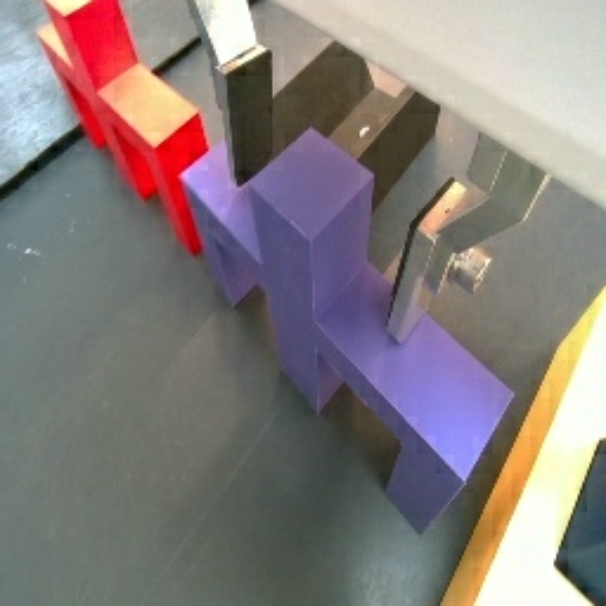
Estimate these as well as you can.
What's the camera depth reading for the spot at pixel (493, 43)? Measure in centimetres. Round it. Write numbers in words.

Six centimetres

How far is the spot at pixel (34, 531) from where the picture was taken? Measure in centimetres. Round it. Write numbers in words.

Eighteen centimetres

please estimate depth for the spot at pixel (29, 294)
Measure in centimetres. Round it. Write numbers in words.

Twenty-four centimetres

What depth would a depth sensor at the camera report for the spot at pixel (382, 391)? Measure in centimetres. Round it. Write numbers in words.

Thirteen centimetres

